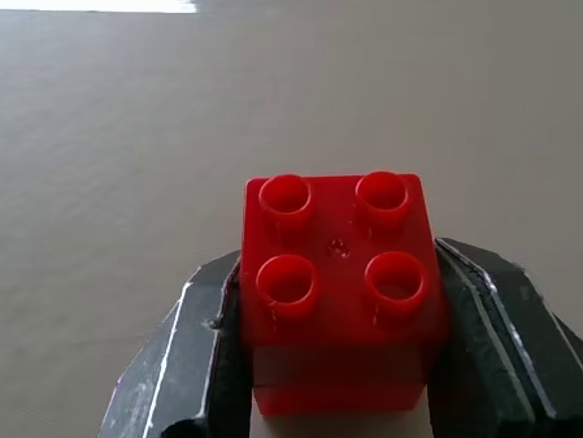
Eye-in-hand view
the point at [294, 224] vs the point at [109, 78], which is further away The point at [109, 78]
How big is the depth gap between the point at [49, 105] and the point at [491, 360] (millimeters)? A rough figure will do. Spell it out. Eighty-one millimetres
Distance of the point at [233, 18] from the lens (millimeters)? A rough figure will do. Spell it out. One hundred sixty-eight millimetres
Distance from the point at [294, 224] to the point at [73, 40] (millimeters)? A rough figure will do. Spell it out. One hundred twenty-two millimetres
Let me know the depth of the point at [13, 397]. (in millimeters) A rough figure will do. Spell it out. Ninety-seven millimetres
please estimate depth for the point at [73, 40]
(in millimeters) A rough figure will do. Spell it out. One hundred sixty millimetres
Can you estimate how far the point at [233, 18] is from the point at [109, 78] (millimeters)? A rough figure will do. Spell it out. Forty-six millimetres
